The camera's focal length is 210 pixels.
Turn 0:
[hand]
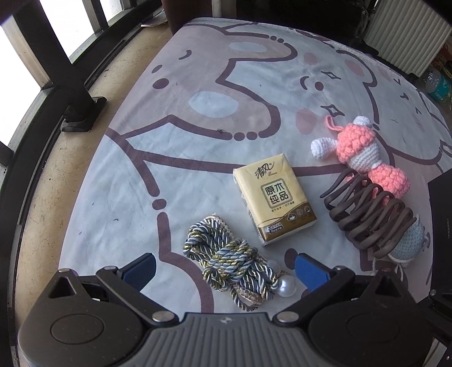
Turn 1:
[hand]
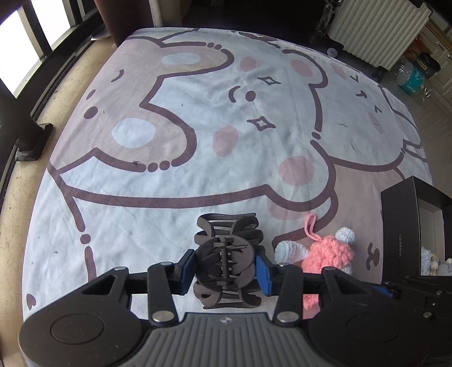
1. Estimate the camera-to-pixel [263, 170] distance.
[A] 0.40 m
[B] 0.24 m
B
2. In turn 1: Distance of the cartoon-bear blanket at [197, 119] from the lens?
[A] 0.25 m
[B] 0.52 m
A
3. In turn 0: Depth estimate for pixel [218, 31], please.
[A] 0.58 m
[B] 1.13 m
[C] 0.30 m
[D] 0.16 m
C
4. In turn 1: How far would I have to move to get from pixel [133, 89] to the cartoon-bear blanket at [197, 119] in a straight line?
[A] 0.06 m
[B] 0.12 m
B
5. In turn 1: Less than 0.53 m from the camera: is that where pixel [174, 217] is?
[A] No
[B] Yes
B
